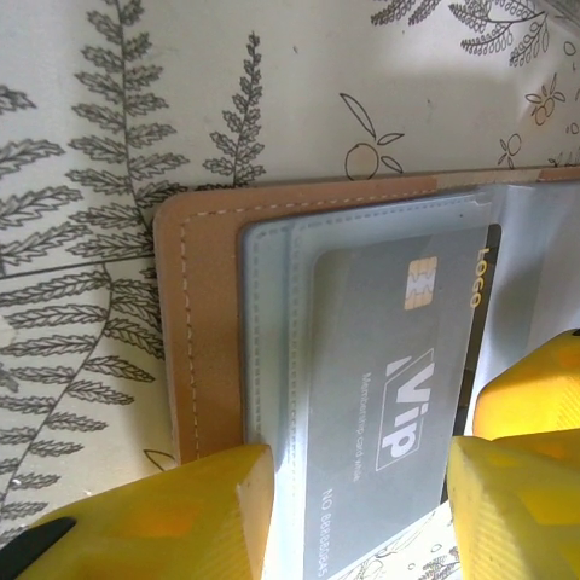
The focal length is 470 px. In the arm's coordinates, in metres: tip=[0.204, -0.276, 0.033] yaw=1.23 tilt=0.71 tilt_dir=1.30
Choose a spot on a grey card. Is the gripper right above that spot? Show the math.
Grey card: pixel (383, 398)
Where the gripper would land: (325, 434)
Error right in the image ~ 0.016 m
Error up in the image ~ 0.003 m
Image right, in the arm's axes = (cos(yaw), sin(yaw)) = (cos(1.23), sin(1.23)) = (0.334, 0.942)
Image up, in the arm's axes = (-sin(yaw), cos(yaw)) = (-0.942, 0.334)
Move = error right * image right + error up * image up = 0.016 * (0.334, 0.942) + 0.003 * (-0.942, 0.334) = (0.003, 0.016) m
New position = tip + move = (0.204, -0.276) + (0.003, 0.016) = (0.207, -0.260) m
Distance to move = sqrt(0.003**2 + 0.016**2) = 0.016 m
Lined up (within 0.02 m)? 0.016 < 0.02, so yes
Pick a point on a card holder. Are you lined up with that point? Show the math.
Card holder: pixel (203, 352)
Where the gripper would land: (325, 434)
Error right in the image ~ -0.023 m
Error up in the image ~ 0.028 m
Image right, in the arm's axes = (cos(yaw), sin(yaw)) = (cos(1.23), sin(1.23)) = (0.334, 0.942)
Image up, in the arm's axes = (-sin(yaw), cos(yaw)) = (-0.942, 0.334)
Move = error right * image right + error up * image up = -0.023 * (0.334, 0.942) + 0.028 * (-0.942, 0.334) = (-0.034, -0.012) m
New position = tip + move = (0.204, -0.276) + (-0.034, -0.012) = (0.170, -0.288) m
Distance to move = sqrt((-0.034)**2 + (-0.012)**2) = 0.036 m
Lined up (within 0.02 m)? 0.036 >= 0.02, so no
